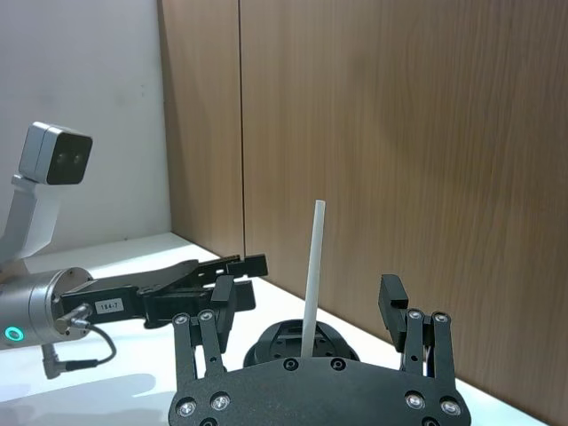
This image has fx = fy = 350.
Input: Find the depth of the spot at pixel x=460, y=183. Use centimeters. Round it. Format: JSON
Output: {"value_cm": 35}
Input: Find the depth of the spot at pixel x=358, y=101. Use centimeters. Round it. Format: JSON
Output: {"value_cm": 43}
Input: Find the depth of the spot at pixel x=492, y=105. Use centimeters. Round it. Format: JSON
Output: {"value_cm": 32}
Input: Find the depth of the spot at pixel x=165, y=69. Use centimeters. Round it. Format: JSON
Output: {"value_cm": 83}
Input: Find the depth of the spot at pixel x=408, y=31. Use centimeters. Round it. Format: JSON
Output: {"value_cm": 37}
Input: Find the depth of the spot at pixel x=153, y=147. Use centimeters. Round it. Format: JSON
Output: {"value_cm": 88}
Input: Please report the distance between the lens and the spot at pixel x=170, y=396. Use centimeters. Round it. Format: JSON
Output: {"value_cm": 37}
